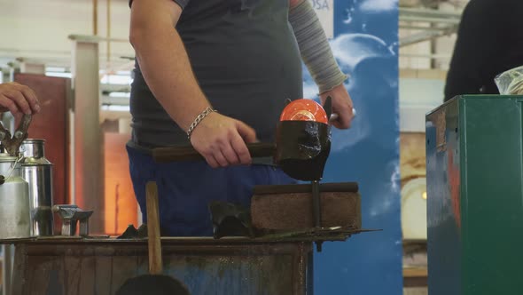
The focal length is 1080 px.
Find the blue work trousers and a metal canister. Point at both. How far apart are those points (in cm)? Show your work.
Blue work trousers: pixel (196, 190), depth ≈ 233.3 cm
Metal canister: pixel (38, 186), depth ≈ 226.9 cm
Difference in the image plane ≈ 32.9 cm
Depth difference = 233.3 - 226.9 = 6.4 cm
Straight-line distance = sqrt(difference in the image plane^2 + depth difference^2) = sqrt(32.9^2 + 6.4^2) = 33.5 cm
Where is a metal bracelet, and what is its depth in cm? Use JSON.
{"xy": [199, 120], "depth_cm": 213.7}
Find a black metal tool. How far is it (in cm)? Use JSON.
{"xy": [285, 154], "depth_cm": 200.6}
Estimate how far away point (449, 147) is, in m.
2.355
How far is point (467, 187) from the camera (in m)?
2.268
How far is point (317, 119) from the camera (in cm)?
200.1
